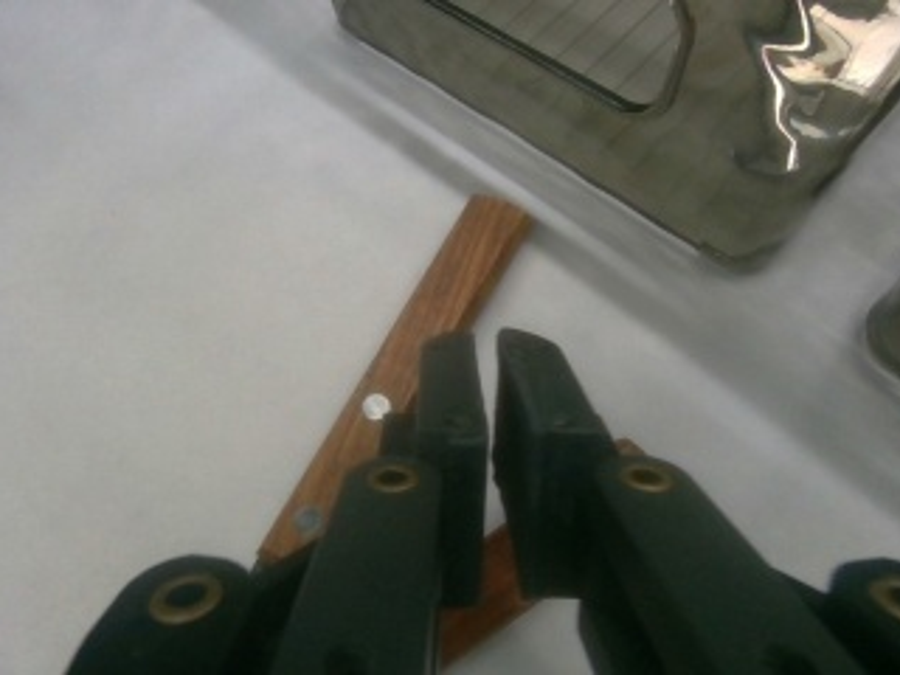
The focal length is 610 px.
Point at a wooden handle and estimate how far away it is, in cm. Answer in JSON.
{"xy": [485, 237], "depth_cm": 14.7}
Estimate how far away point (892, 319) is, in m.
0.125
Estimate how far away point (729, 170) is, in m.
0.121
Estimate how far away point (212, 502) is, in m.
0.138
